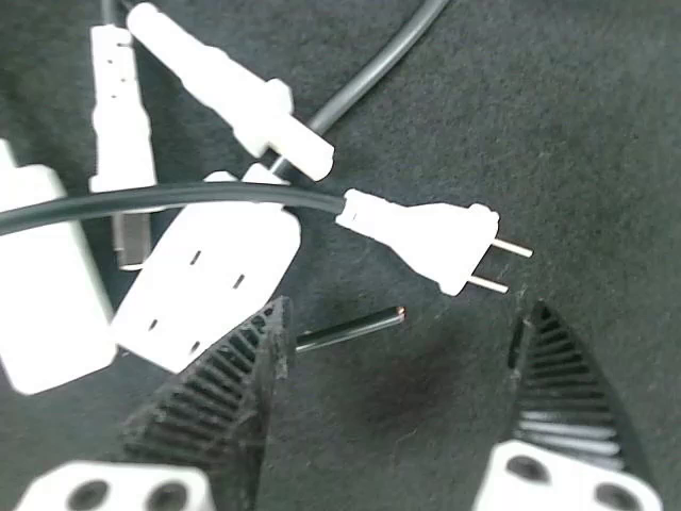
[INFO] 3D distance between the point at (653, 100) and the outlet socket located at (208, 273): 12.7 centimeters
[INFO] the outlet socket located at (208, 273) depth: 12.1 centimeters
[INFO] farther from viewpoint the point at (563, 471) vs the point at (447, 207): the point at (447, 207)
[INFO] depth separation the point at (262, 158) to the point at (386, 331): 2.5 centimeters
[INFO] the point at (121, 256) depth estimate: 12.2 centimeters
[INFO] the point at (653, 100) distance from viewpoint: 13.1 centimeters
